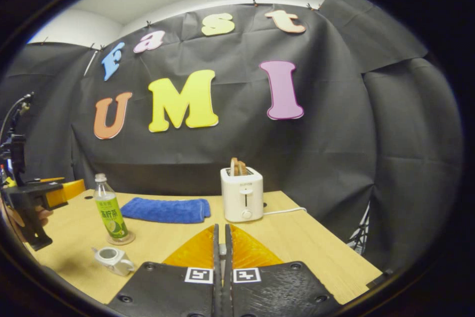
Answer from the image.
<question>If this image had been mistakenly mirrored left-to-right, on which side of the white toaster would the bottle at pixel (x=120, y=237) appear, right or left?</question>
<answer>right</answer>
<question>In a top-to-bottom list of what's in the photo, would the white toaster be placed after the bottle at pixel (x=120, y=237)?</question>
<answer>no</answer>
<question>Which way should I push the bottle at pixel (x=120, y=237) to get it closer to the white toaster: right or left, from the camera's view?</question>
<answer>right</answer>
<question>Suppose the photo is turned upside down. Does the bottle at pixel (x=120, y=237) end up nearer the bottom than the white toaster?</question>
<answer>no</answer>
